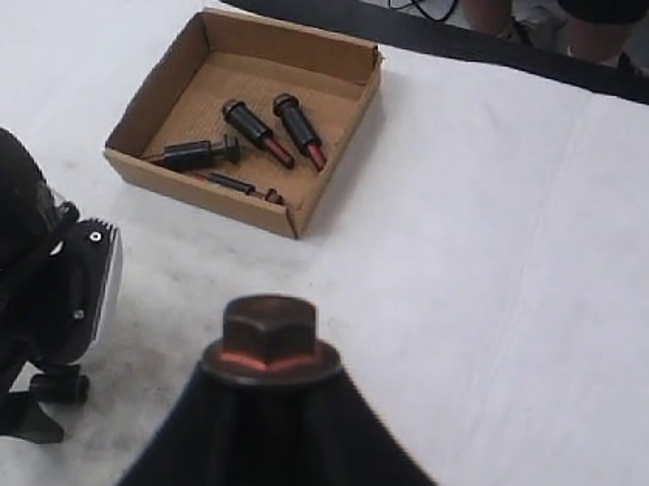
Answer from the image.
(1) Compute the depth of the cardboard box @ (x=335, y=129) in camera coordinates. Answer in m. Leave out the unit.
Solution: 0.566
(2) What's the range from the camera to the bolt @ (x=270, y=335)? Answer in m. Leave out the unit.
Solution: 0.105
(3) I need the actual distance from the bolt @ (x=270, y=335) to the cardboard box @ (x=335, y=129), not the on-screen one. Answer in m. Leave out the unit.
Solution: 0.472
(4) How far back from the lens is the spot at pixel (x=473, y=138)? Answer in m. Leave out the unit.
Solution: 0.549
